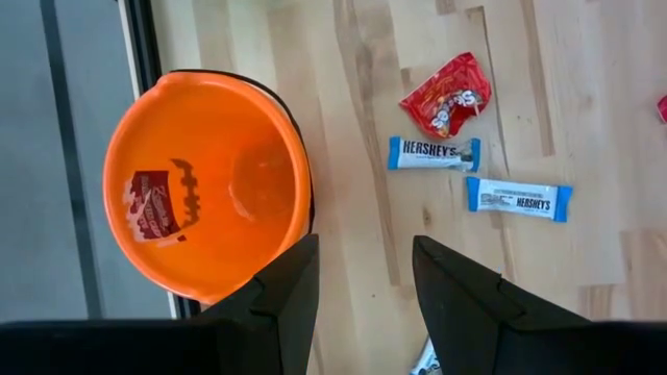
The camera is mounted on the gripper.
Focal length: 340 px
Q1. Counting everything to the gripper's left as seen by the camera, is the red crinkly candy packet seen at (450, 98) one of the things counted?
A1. no

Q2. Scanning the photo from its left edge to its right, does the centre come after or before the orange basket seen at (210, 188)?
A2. after

